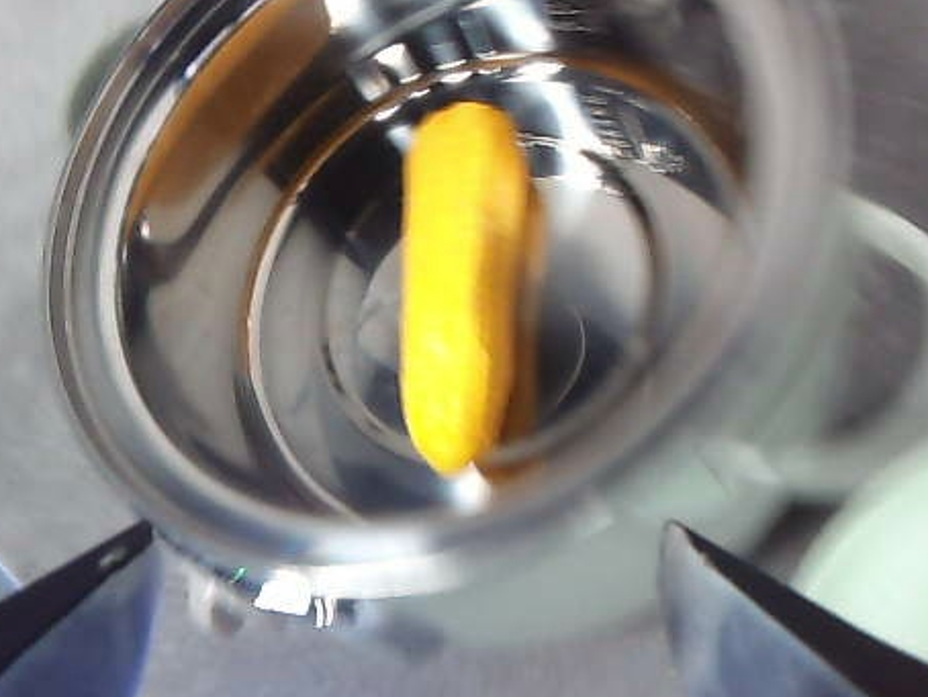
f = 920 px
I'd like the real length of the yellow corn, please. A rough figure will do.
0.13m
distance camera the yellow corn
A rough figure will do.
0.29m
